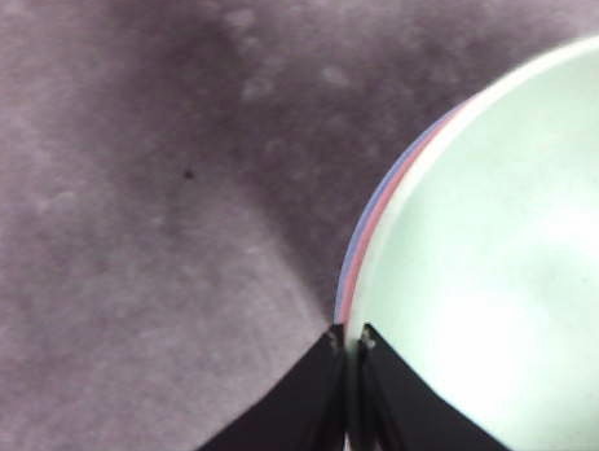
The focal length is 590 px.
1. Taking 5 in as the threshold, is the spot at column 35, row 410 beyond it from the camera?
yes
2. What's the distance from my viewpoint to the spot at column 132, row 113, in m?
0.247 m
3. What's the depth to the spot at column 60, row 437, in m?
0.232 m
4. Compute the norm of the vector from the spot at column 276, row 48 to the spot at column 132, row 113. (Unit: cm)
6.5 cm
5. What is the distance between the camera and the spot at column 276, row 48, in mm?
251 mm
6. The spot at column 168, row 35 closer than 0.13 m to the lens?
no
